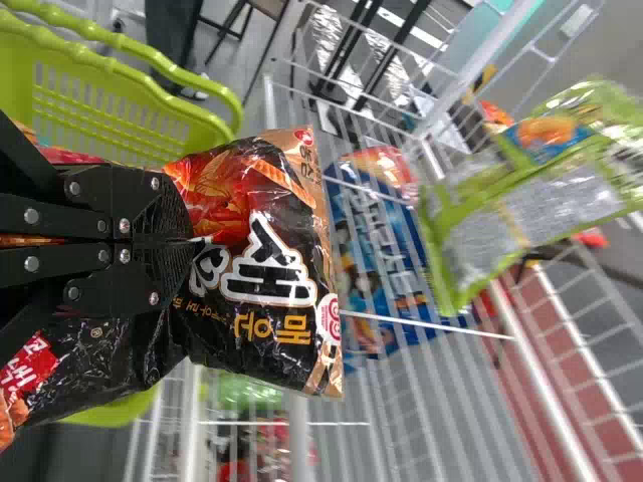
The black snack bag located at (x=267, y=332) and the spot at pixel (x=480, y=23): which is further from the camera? spot at pixel (x=480, y=23)
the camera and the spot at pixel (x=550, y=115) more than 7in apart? Yes.
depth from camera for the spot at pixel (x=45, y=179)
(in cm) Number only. 10.7
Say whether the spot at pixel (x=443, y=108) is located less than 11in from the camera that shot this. No.
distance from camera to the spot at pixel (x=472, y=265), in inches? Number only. 14.1
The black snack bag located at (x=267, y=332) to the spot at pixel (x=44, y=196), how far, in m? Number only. 0.108
